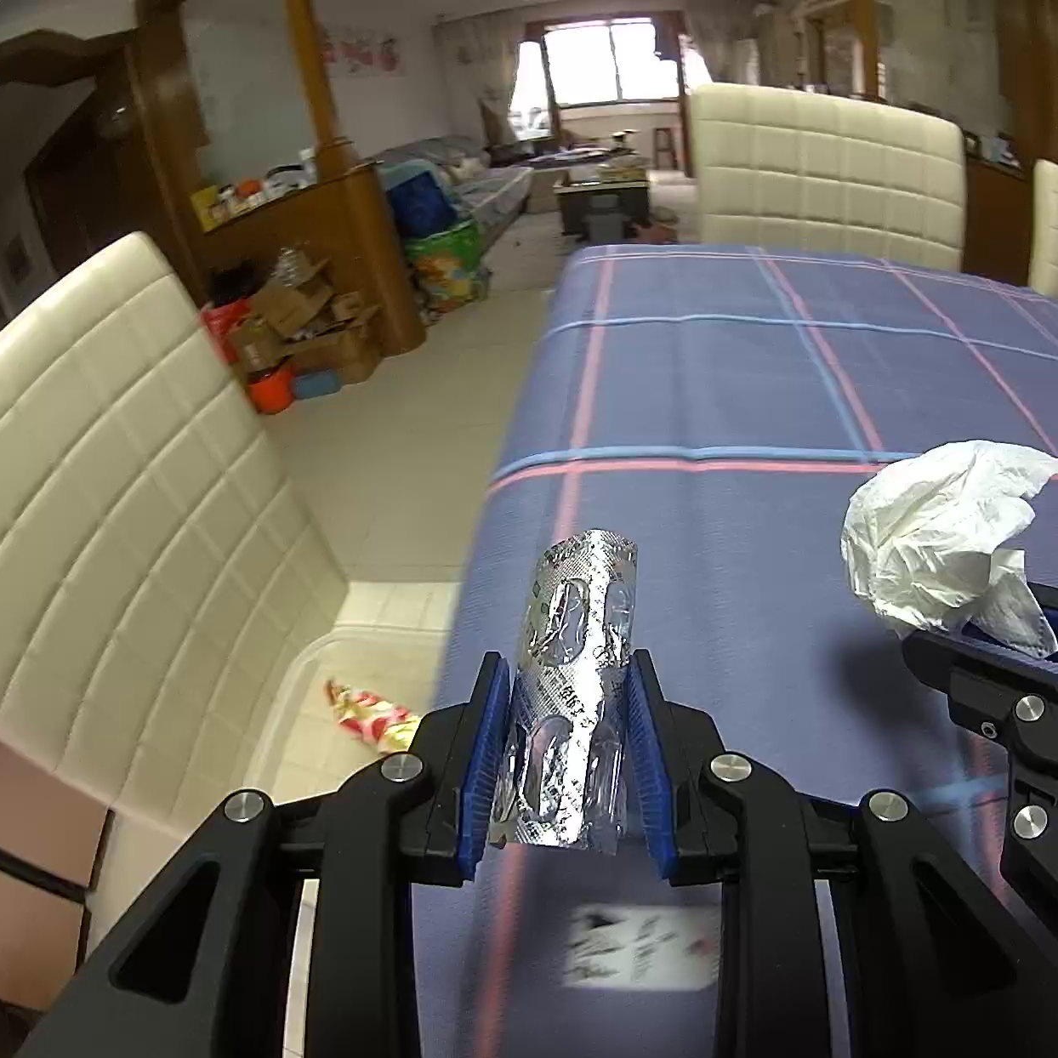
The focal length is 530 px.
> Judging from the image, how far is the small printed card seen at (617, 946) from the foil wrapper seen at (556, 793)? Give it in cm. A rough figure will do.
7 cm.
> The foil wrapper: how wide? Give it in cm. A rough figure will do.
2 cm.
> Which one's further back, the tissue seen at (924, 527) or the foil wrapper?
The tissue.
